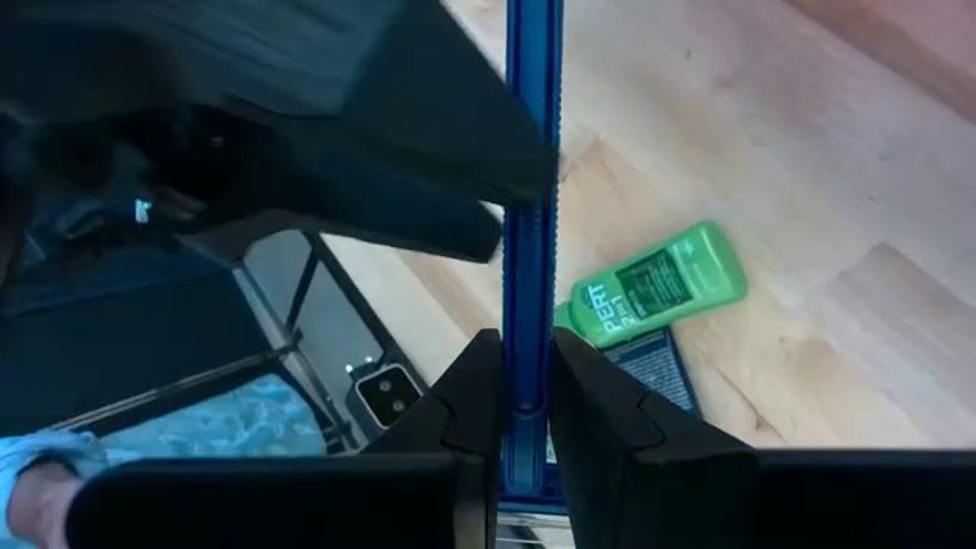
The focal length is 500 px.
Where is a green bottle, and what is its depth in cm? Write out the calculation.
Position in the image: (682, 279)
Endpoints: (630, 258), (663, 325)
Span in pixels = √((663 - 630)² + (325 - 258)²) = 75 px
Physical span ≈ 3.4 cm
Depth = focal length · physical span / span in pixels = 500 · 3.4 / 75 = 22.7 cm
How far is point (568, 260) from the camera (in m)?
0.282
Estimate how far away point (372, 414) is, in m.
0.353
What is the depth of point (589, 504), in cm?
7.9
